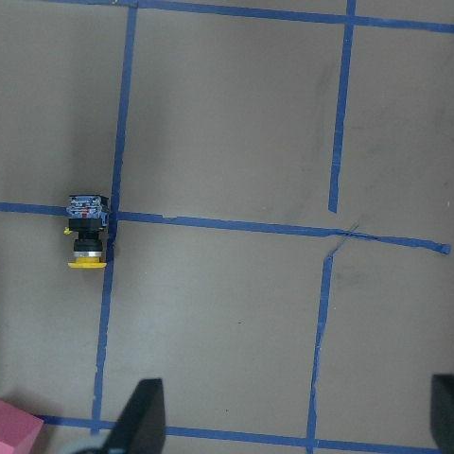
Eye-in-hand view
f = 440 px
Input: how to center the jaws on the pink cube at pixel (x=0, y=429)? left or right, up or down, how much
Output: left 11.1 inches, down 7.0 inches
